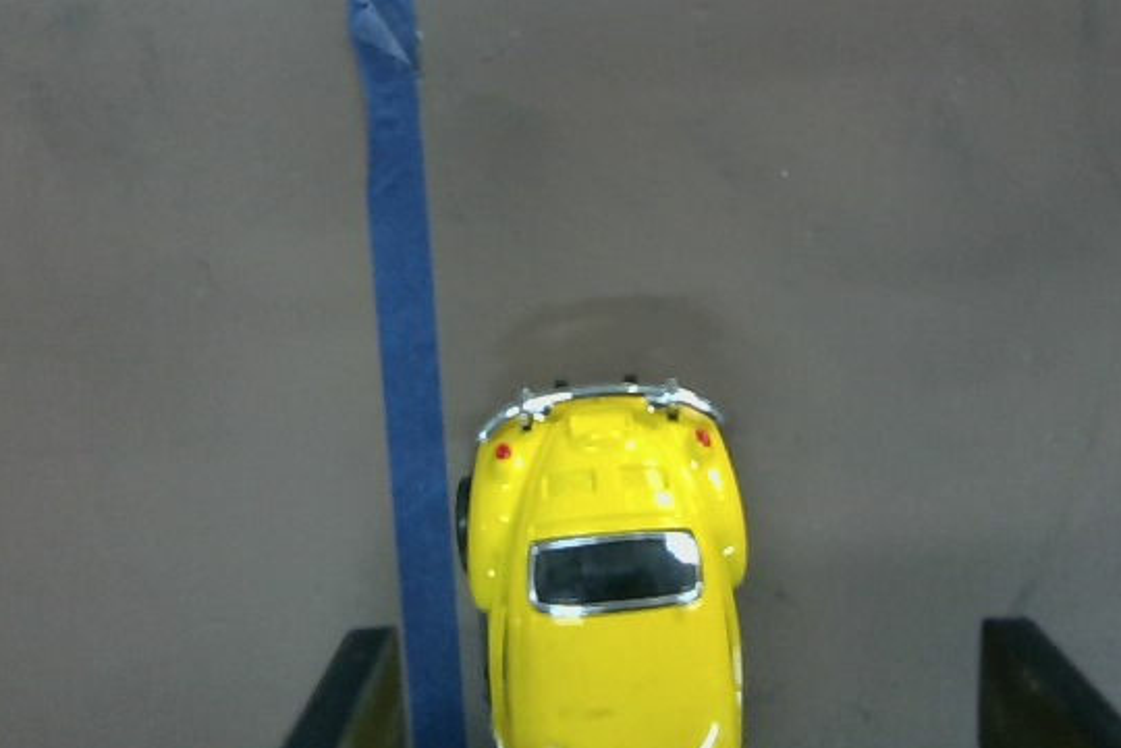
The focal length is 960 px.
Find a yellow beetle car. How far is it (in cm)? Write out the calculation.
Position in the image: (600, 526)
Edges: (472, 588), (733, 588)
Apparent span = 733 - 472 = 261 px
Actual span ≈ 4.2 cm
Depth = focal length × actual span / apparent span = 960 × 4.2 / 261 = 15.4 cm
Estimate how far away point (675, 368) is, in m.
0.175
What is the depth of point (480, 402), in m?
0.173
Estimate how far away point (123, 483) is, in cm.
17.0
